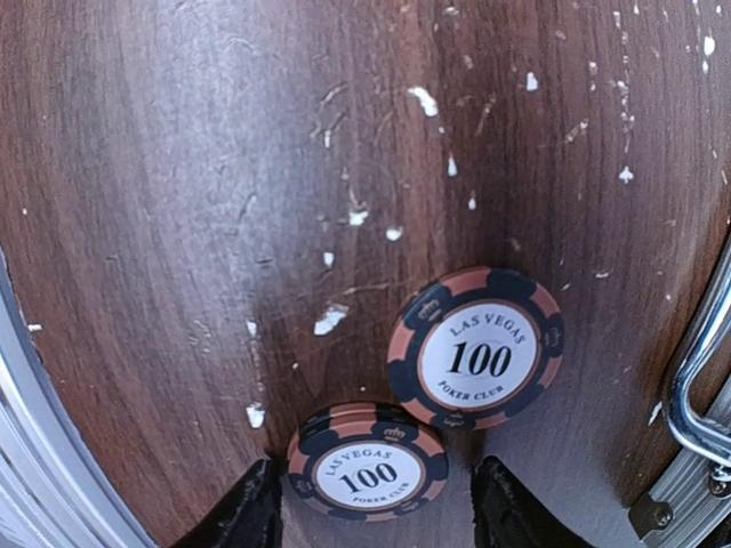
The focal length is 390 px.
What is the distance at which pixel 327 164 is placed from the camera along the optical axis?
68 millimetres

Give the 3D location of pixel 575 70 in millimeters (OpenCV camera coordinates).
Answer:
(40, -39, 61)

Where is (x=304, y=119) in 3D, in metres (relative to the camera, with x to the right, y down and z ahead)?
(-0.012, -0.027, 0.065)

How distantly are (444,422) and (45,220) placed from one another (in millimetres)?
107

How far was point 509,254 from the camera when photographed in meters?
0.074

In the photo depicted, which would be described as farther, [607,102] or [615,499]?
[615,499]

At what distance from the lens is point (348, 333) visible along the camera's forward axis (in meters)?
0.080

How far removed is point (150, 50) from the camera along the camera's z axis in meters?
0.059

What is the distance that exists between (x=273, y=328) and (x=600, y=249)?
0.072m

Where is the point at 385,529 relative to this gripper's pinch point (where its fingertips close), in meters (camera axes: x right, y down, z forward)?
(0.003, 0.027, 0.013)

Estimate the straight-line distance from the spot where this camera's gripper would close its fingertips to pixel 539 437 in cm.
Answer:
4.5

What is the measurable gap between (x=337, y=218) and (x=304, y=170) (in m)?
0.011

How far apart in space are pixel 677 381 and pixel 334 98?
0.356 ft

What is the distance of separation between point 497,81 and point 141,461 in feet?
0.448

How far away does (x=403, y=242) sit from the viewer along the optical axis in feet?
0.240

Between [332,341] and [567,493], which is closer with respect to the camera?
[332,341]

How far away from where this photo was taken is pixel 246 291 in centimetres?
7.6

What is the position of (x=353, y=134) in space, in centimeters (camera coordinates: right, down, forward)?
(-0.3, -2.4, 6.6)

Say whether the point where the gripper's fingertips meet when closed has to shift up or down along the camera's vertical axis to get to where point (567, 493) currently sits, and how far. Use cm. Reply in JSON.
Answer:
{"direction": "down", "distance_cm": 1.9}

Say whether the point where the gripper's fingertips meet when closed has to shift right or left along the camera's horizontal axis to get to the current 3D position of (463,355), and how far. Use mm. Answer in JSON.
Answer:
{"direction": "right", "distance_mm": 18}

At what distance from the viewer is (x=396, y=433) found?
0.081 meters

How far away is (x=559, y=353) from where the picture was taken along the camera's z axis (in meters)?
0.079

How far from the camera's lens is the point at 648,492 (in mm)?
106

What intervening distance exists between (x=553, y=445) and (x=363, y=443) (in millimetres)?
55
